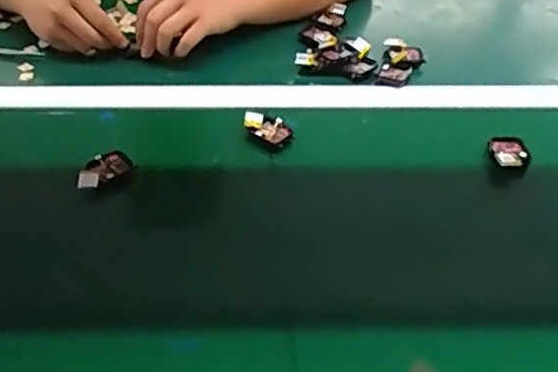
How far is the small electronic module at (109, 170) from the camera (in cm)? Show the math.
Edge pixels: (77, 186), (132, 161)
Physical span ≈ 6.1 cm
Apparent span = √((132 − 77)² + (186 − 161)²) = 60 px
Focal length ≈ 590 px
Depth = focal length × physical span ÷ apparent span = 590 × 6.1 ÷ 60 = 60.0 cm
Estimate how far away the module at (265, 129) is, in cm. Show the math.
Edge pixels: (245, 112), (290, 143)
Physical span ≈ 5.9 cm
Apparent span = √((290 − 245)² + (143 − 112)²) = 55 px
Depth = focal length × physical span ÷ apparent span = 590 × 5.9 ÷ 55 = 63.3 cm
